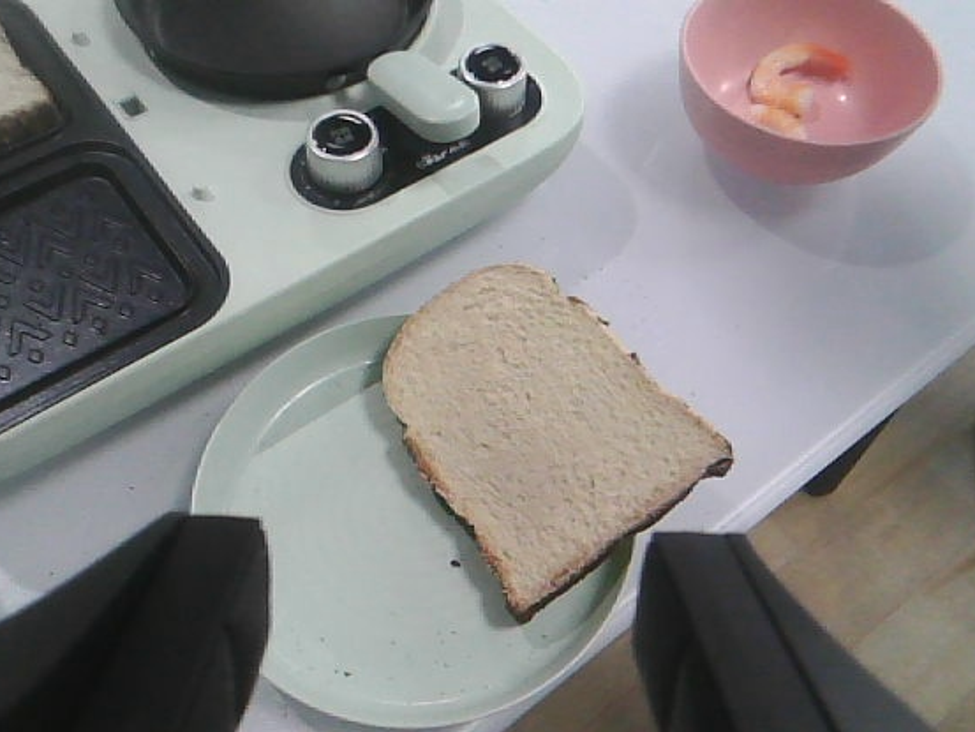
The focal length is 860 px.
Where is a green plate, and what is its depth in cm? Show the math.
Position in the image: (395, 634)
Edges: (236, 400), (532, 693)
Size in the image = √((532 - 236)² + (693 - 400)²) = 416 px
Physical size ≈ 17.5 cm
Depth = focal length × physical size / size in the image = 860 × 17.5 / 416 = 36.2 cm
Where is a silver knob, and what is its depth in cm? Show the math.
Position in the image: (344, 150)
Edges: (343, 110), (343, 193)
Size in the image = 193 - 110 = 83 px
Physical size ≈ 3.8 cm
Depth = focal length × physical size / size in the image = 860 × 3.8 / 83 = 39.4 cm
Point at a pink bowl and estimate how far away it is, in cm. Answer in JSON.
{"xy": [866, 113], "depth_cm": 48.8}
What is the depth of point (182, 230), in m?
0.381
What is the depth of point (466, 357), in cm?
38.3
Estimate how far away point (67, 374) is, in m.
0.342
